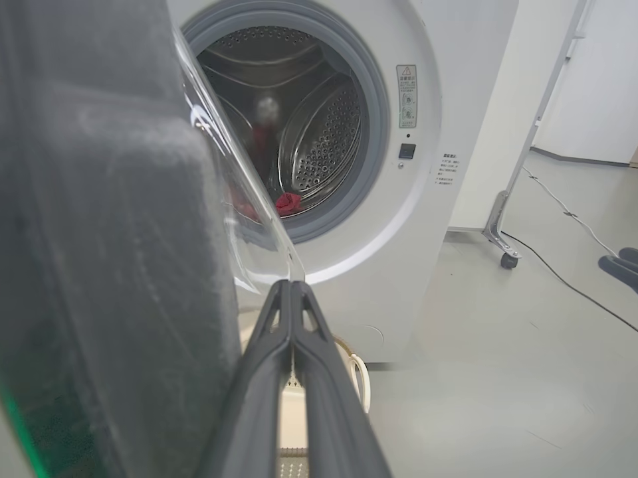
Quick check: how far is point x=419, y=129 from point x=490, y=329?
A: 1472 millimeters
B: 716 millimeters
B
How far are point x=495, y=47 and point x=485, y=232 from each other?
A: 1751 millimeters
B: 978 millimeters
B
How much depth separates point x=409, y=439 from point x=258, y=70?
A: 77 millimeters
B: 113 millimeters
B
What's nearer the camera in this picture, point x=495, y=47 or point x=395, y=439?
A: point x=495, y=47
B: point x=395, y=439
A
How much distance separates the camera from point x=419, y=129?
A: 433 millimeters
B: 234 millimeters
A
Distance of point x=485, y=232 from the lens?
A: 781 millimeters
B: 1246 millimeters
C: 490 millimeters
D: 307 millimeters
B
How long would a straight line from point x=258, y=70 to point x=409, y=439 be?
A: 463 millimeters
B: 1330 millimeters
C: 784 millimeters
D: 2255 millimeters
C
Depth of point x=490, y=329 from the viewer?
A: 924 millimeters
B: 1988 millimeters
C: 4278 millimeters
A
